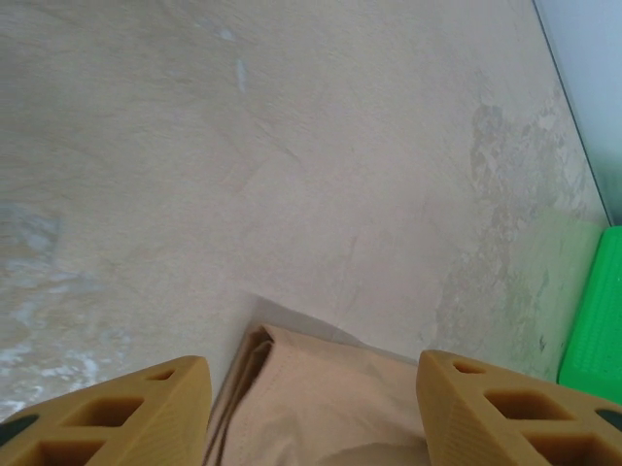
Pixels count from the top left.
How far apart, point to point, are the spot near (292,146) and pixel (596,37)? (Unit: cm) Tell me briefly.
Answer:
Approximately 50 centimeters.
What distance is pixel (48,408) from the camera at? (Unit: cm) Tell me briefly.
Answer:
Depth: 7 centimeters.
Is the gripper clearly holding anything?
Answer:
No, its fingers are apart, with tan fabric between them
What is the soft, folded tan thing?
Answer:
A piece of cloth
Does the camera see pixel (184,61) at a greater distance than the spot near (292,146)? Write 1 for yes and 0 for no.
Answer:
0
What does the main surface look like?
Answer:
Beige-grey with worn, pale patches
